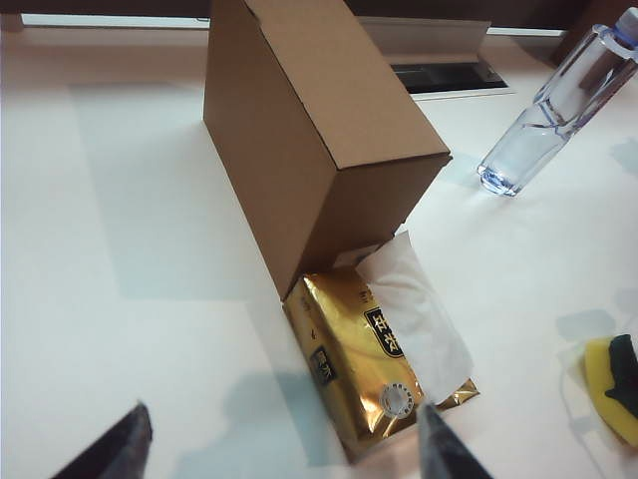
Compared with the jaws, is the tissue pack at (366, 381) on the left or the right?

right

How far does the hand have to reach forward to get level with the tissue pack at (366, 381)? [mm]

168

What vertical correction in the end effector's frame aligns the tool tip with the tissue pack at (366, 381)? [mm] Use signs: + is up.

-164

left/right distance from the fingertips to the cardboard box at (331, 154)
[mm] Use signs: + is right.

10

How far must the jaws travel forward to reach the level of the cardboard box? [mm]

198

